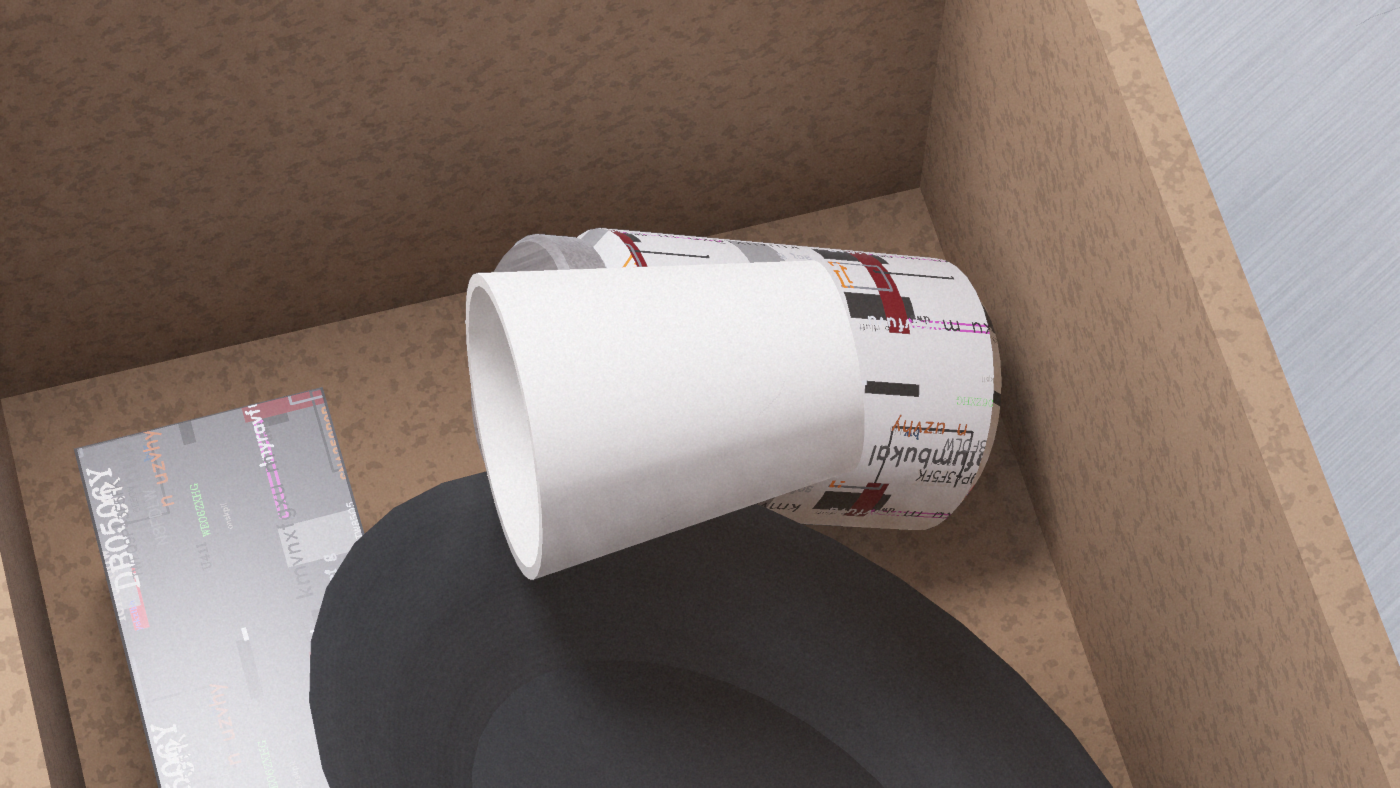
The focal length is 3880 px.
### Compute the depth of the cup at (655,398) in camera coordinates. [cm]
~88.9 cm

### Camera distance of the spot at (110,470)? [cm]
~101.8 cm

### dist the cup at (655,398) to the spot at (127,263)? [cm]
~23.5 cm

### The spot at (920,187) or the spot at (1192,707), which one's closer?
the spot at (1192,707)

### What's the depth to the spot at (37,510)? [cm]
~109.7 cm

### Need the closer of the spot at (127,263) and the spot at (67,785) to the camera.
the spot at (67,785)

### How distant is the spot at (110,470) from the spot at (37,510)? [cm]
~8.7 cm

